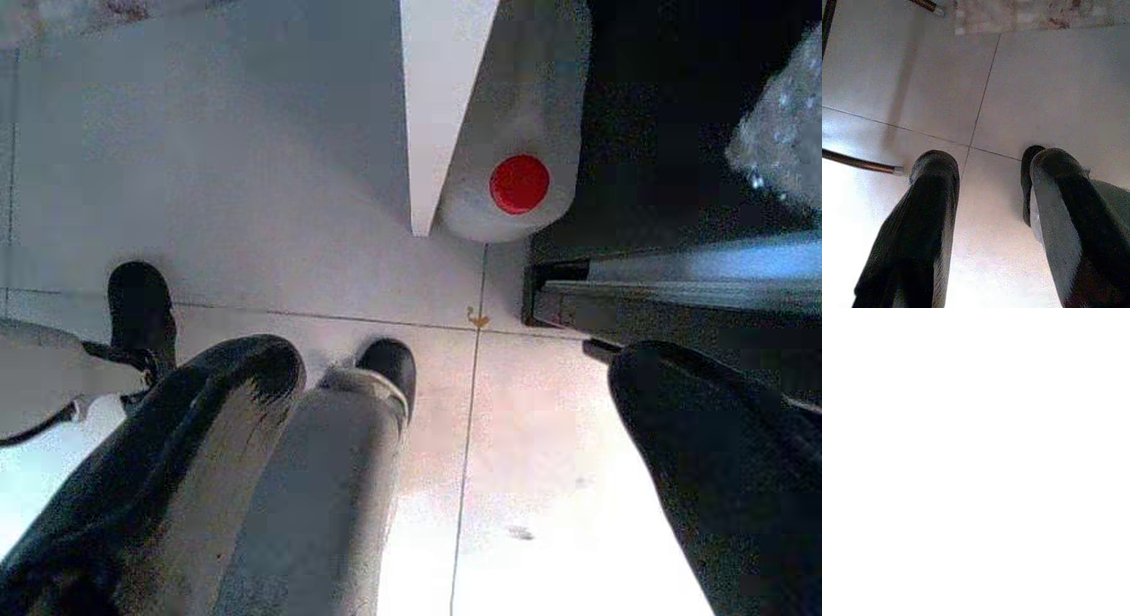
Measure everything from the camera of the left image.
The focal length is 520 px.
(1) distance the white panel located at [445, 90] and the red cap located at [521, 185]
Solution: About 25.5 cm, straight-line.
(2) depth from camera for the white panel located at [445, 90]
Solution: It's about 16.3 cm away.
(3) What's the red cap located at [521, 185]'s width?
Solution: About 4.8 cm, judging by the image.
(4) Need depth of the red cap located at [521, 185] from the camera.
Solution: I'd say 40.6 cm.
